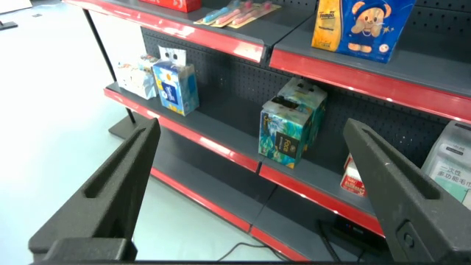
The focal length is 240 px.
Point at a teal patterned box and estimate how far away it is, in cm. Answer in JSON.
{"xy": [303, 93], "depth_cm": 75.1}
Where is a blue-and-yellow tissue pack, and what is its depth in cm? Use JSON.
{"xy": [358, 26], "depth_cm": 45.7}
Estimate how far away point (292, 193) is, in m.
1.107
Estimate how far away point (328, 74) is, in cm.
48.6
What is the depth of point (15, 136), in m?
1.582
